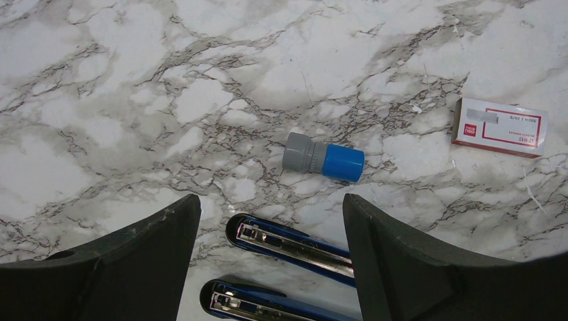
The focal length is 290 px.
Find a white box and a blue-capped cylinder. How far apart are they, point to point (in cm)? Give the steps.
White box: pixel (498, 127), depth ≈ 24.0 cm
Blue-capped cylinder: pixel (336, 160), depth ≈ 23.4 cm
Difference in the image plane ≈ 14.0 cm
Depth difference = 24.0 - 23.4 = 0.6 cm
Distance = √(difference in the image plane² + depth difference²) = √(14.0² + 0.6²) = 14.0 cm
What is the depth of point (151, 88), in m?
0.288
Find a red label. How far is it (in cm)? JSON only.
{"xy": [470, 130], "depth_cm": 24.2}
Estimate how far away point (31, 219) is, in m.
0.279
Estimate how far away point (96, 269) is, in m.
0.066
